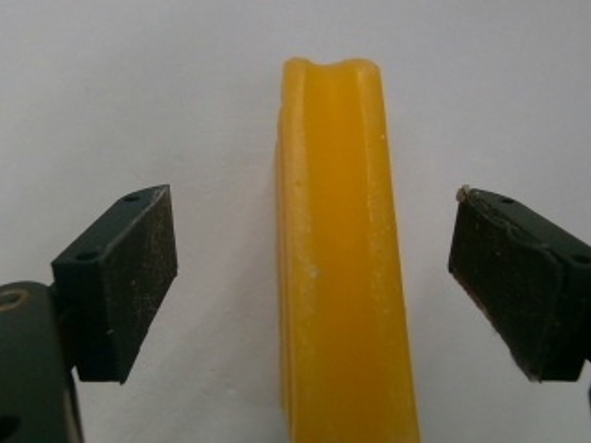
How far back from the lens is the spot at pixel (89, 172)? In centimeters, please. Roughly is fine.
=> 17 centimeters
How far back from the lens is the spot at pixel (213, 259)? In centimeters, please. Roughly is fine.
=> 17 centimeters
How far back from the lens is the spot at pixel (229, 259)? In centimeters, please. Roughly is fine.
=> 17 centimeters
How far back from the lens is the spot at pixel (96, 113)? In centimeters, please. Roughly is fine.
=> 18 centimeters
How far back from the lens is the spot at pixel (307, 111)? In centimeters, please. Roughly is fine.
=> 11 centimeters
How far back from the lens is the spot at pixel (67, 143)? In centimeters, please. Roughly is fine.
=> 17 centimeters
